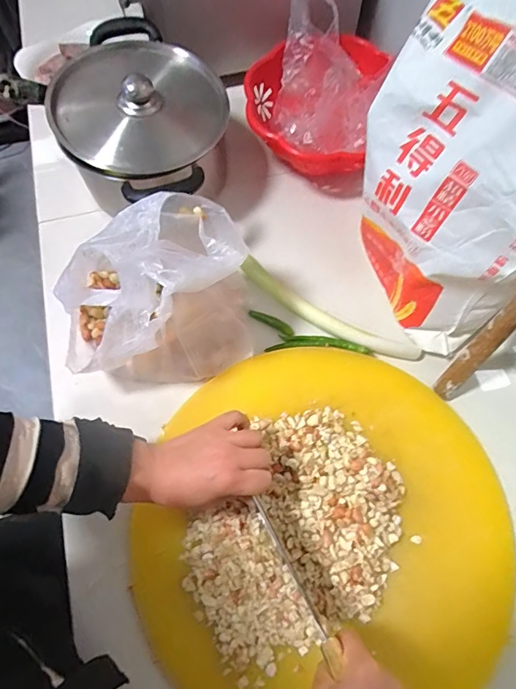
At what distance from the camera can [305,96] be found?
703 millimetres

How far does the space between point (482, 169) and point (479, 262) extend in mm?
96

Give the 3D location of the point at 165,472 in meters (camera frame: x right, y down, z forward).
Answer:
(-0.085, 0.118, 0.402)

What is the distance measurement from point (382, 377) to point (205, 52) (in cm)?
65.7

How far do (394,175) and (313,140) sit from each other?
21.7 centimetres

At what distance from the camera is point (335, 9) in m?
0.66

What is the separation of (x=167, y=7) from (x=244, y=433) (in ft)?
2.26

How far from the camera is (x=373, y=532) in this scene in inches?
18.63

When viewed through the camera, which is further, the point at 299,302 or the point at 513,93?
the point at 299,302

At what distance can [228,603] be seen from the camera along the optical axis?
1.522 ft

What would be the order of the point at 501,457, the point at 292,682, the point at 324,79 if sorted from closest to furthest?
the point at 292,682 → the point at 501,457 → the point at 324,79

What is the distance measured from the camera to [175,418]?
547 mm

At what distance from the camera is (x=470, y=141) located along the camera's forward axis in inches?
16.40

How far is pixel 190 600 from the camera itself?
47.2 cm

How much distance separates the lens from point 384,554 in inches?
19.11

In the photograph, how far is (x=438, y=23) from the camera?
1.395ft

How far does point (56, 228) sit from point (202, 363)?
342 millimetres

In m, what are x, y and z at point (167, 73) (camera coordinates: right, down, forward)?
(-0.119, -0.358, 0.578)

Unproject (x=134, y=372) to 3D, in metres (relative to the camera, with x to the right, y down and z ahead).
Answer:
(-0.163, 0.037, 0.577)

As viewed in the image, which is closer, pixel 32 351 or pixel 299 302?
pixel 299 302

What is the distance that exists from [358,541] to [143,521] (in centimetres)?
24.7

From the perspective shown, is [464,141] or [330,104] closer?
[464,141]

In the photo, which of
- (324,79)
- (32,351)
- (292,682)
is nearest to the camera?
(292,682)
